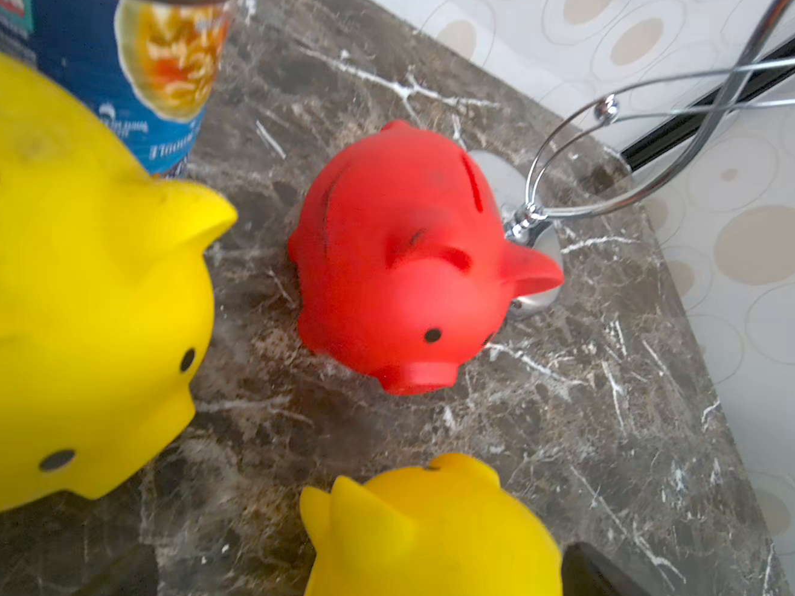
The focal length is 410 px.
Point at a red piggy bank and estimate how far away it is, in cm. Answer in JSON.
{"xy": [411, 270], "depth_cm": 15.7}
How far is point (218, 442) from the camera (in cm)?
18.4
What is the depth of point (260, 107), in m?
0.260
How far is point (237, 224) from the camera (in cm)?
22.5
